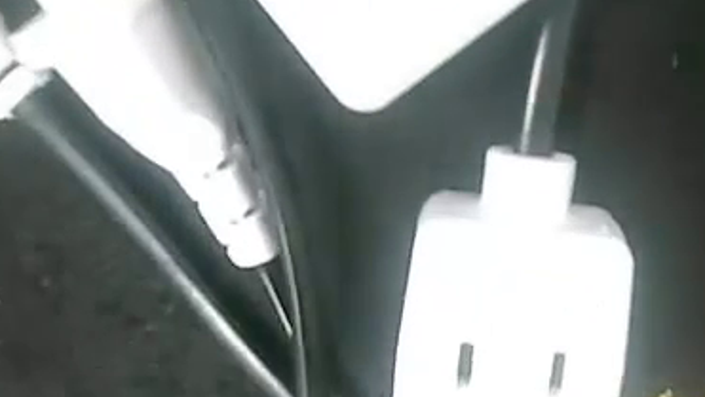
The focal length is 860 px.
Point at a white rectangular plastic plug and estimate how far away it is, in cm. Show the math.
Pixel: (510, 367)
Opposite edges: (399, 343), (622, 371)
Size in pixels = √((622 - 399)² + (371 - 343)²) = 225 px
Actual size ≈ 2.8 cm
Depth = focal length × actual size / size in pixels = 860 × 2.8 / 225 = 10.7 cm
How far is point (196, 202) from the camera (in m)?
0.12
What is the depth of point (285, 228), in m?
0.12
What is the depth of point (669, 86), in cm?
11.7
